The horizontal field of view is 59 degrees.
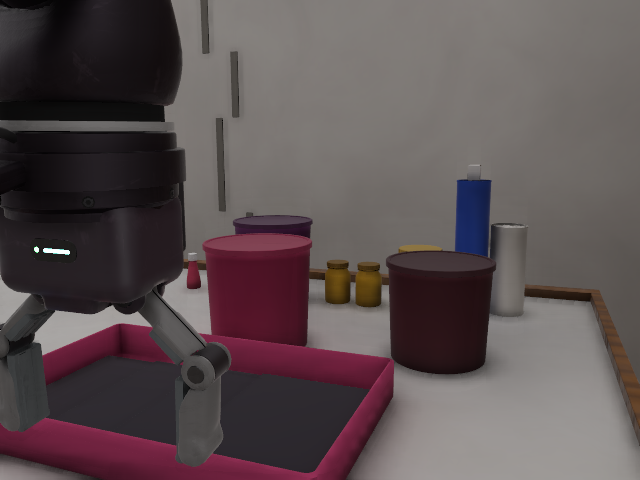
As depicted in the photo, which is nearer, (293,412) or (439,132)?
(293,412)

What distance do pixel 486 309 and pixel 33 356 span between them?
2.385ft

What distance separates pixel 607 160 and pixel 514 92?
0.292m

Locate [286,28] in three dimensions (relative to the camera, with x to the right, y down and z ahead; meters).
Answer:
(-0.100, -0.629, 1.688)

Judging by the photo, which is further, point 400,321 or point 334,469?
point 400,321

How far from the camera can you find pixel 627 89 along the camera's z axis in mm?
1402

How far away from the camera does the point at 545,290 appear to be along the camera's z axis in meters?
1.266

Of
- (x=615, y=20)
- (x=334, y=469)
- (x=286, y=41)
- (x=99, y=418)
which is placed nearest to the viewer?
(x=334, y=469)

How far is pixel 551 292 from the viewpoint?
4.142ft

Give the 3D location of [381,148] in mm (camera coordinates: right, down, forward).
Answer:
(178, -265, 1642)

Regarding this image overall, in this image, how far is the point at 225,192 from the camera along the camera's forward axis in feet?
6.058

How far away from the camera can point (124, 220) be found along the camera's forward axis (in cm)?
18.8

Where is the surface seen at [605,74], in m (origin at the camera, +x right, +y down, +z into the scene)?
(0.711, -0.412, 1.414)

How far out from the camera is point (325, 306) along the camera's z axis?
3.985 feet

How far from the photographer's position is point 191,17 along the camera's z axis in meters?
1.793

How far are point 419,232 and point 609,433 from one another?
100.1 centimetres

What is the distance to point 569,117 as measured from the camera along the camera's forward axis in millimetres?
1457

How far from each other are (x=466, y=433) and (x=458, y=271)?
0.232 meters

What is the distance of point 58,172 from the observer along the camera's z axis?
0.175m

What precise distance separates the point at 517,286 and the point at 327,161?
763 millimetres

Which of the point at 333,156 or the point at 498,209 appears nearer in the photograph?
the point at 498,209

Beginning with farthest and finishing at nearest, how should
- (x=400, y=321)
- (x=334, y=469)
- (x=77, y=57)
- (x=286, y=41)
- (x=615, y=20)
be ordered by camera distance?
(x=286, y=41) → (x=615, y=20) → (x=400, y=321) → (x=334, y=469) → (x=77, y=57)

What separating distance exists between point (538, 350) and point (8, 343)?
2.890 ft
